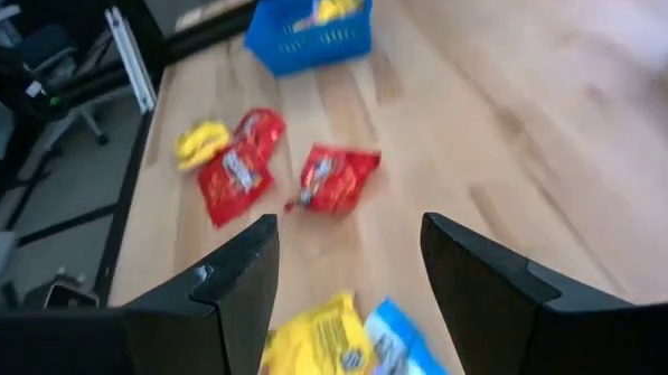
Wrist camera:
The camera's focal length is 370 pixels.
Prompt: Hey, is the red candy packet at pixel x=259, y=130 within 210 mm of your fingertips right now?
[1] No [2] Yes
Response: 1

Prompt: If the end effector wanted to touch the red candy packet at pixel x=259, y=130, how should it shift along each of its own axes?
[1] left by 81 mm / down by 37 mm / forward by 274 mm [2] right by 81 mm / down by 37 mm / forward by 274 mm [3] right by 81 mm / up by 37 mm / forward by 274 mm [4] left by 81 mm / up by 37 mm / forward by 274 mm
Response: 1

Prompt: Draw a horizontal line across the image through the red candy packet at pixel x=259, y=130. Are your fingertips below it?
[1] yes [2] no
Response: 1

